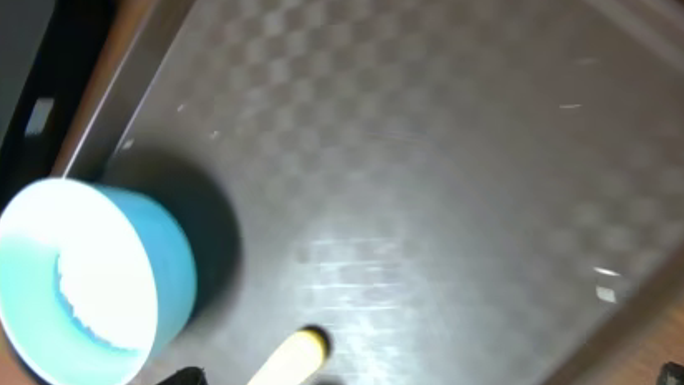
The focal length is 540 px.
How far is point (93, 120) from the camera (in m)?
0.321
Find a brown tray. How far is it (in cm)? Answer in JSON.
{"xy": [457, 143], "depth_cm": 26.3}
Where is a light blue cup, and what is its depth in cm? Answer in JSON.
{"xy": [103, 224], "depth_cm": 33.3}
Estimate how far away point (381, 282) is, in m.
0.285
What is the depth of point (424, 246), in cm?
27.5
